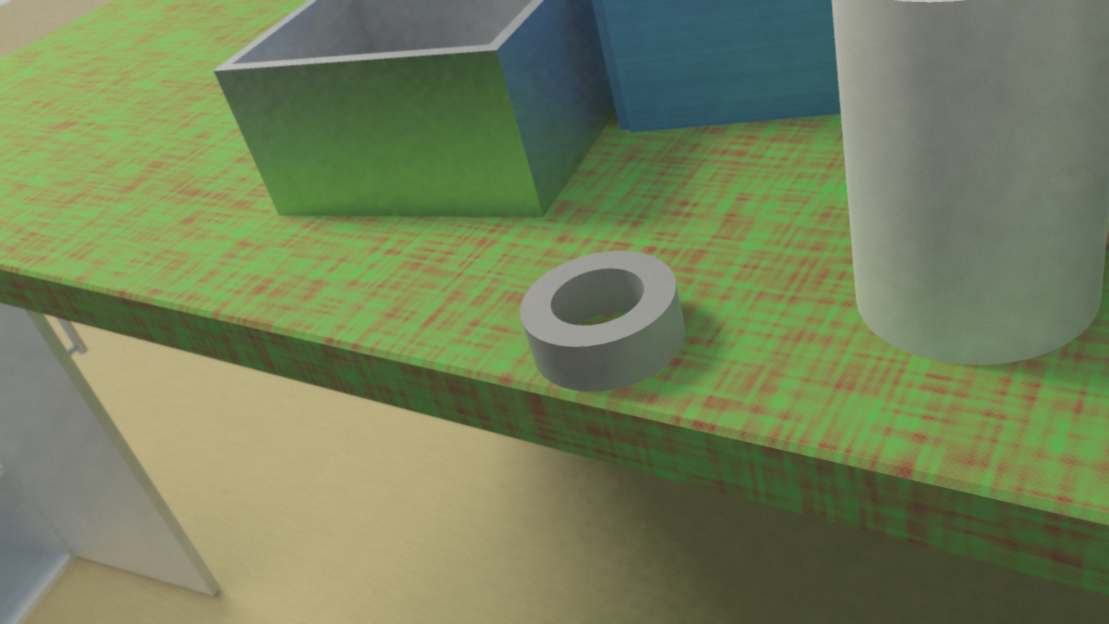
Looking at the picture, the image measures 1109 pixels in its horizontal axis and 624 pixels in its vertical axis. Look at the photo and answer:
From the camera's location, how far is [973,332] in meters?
0.297

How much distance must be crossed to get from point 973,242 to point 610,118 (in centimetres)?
24.3

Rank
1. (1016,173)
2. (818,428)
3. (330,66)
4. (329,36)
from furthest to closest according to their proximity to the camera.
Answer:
(329,36) → (330,66) → (818,428) → (1016,173)

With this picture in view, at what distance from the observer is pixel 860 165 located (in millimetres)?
292

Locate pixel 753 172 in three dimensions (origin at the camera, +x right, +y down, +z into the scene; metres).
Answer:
(0.082, -0.058, 0.423)

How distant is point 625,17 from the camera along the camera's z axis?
0.444 metres

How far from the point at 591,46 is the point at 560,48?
0.034 m

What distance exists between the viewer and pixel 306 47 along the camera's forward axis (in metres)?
0.499

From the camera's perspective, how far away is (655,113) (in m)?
0.468

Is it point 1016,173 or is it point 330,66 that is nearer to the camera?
point 1016,173

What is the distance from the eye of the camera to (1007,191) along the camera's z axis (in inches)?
10.55

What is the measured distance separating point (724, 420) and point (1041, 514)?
89 millimetres

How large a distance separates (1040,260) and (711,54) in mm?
201

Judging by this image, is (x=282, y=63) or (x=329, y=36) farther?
(x=329, y=36)

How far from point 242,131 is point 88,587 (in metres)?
1.094

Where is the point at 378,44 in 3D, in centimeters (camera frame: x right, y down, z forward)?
(-9.3, -14.1, 54.3)

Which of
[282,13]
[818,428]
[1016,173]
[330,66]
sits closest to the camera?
[1016,173]

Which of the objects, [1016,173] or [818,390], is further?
[818,390]

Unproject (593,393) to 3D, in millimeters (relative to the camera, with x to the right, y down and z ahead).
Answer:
(13, 26, 334)

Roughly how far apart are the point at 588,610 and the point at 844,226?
0.840m

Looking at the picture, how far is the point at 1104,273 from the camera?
323 millimetres

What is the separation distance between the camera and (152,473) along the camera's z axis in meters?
1.516

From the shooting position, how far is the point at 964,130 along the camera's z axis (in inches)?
10.25
